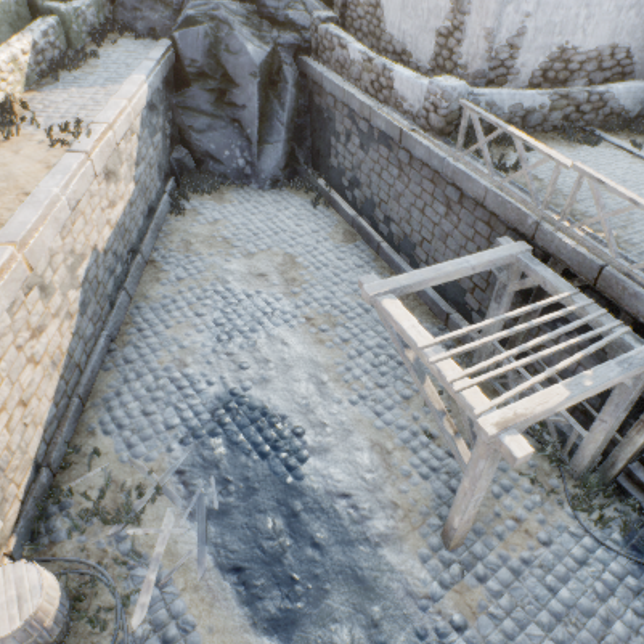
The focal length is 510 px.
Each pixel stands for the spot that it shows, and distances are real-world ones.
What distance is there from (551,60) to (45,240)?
11098mm

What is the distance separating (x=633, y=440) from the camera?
26.2 feet

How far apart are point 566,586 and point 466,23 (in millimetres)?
10916

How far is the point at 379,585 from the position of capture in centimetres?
747

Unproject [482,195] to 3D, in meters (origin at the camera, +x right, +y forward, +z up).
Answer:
(3.21, 10.01, 2.51)

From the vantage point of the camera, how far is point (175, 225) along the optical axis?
14605mm

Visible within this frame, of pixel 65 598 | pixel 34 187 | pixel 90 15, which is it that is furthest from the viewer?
pixel 90 15

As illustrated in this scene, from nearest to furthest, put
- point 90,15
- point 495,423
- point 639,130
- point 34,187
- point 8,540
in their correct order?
point 495,423 → point 8,540 → point 34,187 → point 639,130 → point 90,15

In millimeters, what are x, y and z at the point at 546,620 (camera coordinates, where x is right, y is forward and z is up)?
(3215, 7101, -4250)

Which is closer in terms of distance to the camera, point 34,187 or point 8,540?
point 8,540

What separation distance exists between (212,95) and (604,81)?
1085cm

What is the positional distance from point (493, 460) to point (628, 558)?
361 cm

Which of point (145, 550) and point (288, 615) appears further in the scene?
point (145, 550)

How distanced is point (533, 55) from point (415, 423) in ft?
28.2

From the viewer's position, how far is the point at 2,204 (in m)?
8.79

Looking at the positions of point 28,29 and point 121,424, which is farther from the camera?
point 28,29

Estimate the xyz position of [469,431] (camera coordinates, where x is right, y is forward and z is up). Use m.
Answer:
(1.90, 6.42, -1.39)

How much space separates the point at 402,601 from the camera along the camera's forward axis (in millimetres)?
7305

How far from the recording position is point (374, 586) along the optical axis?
7.45 m

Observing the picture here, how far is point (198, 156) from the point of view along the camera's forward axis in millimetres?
16651

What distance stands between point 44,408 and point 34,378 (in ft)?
1.98

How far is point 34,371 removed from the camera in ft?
27.2

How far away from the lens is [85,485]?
8.65 metres
